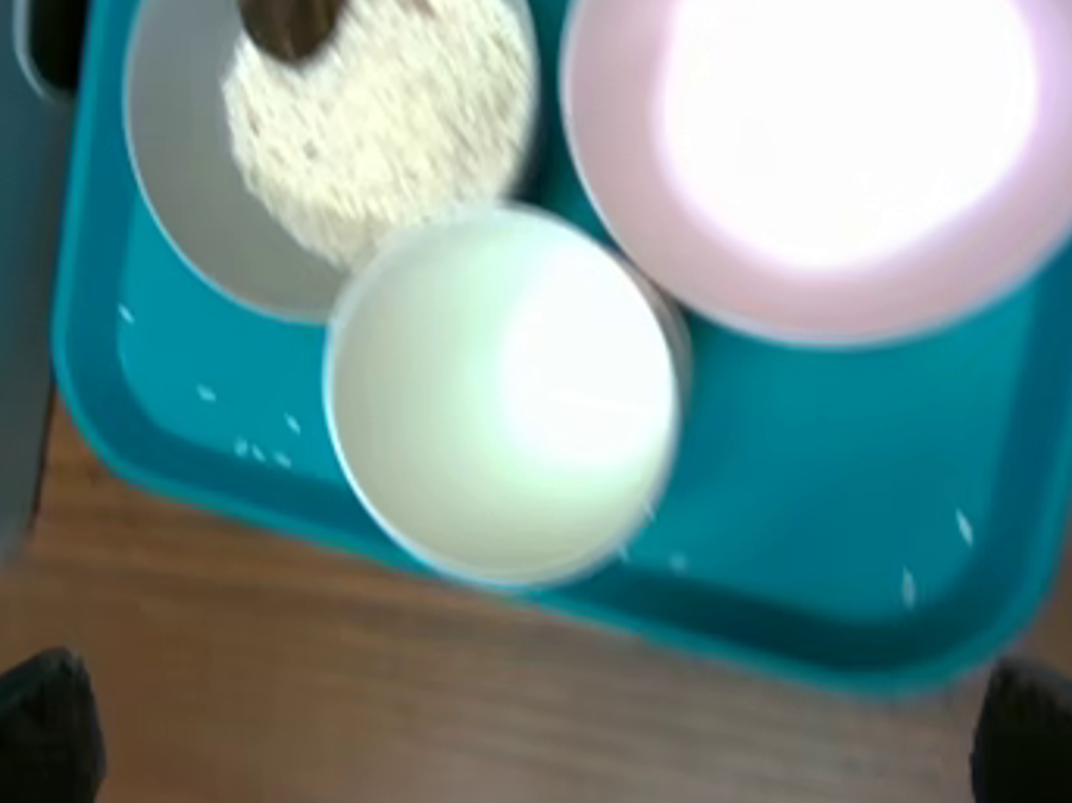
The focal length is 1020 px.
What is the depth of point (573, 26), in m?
0.234
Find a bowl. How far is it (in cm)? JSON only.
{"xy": [848, 54], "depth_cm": 25.3}
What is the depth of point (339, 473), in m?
0.315
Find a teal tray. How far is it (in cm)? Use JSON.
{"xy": [842, 557], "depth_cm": 26.9}
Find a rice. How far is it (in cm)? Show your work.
Location: (385, 126)
Opposite edges: (267, 204), (510, 7)
Size in pixels = √((510 - 267)² + (204 - 7)²) = 313 px
Physical size ≈ 9.2 cm
Depth = focal length · physical size / size in pixels = 1020 · 9.2 / 313 = 30.0 cm
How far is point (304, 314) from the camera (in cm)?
27.2
